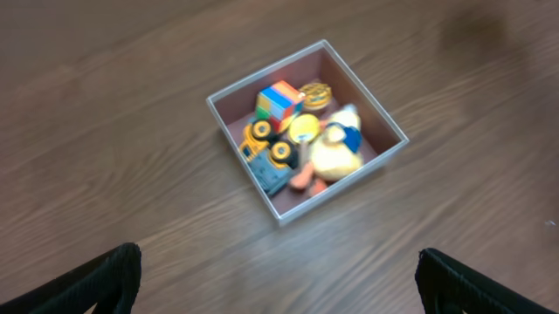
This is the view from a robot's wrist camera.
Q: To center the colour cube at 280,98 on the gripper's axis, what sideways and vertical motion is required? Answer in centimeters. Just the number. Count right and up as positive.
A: -0.1, -3.4
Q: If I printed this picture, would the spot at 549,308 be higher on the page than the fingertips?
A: no
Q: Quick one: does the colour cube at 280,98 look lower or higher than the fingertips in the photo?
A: higher
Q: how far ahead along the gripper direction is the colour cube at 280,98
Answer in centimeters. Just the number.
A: 34.3
